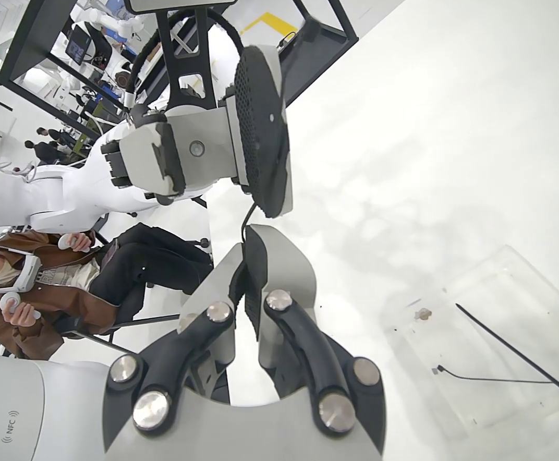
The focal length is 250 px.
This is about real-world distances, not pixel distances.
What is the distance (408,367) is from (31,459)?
46.4 centimetres

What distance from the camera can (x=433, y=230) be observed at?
24.5 cm

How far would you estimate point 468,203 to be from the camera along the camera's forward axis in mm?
235

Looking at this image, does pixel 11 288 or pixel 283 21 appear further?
pixel 283 21

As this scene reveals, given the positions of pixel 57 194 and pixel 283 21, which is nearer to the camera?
pixel 57 194

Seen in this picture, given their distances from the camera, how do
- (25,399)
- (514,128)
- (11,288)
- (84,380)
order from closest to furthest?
(514,128)
(25,399)
(84,380)
(11,288)

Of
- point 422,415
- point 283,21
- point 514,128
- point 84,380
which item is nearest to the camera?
point 422,415

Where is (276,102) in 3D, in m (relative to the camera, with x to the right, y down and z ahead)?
(-0.002, -0.049, 0.097)

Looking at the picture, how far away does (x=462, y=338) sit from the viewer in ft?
0.662

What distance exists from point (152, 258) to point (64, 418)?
605 mm

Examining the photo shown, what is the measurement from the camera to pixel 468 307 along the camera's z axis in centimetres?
20.7

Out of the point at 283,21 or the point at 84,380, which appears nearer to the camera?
the point at 84,380

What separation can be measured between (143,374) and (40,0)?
0.904m

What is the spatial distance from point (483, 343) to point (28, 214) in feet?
1.965

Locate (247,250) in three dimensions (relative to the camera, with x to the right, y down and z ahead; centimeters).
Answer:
(-1.5, 1.0, 11.3)

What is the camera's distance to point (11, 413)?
26.3 cm

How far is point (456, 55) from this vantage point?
29.4cm

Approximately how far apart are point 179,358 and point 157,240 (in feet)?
3.154

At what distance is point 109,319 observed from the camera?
89.5cm

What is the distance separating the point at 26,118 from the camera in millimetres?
3218

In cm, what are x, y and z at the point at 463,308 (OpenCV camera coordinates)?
(14.6, 6.3, 20.9)

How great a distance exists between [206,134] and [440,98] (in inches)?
11.24

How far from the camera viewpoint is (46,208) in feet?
1.209
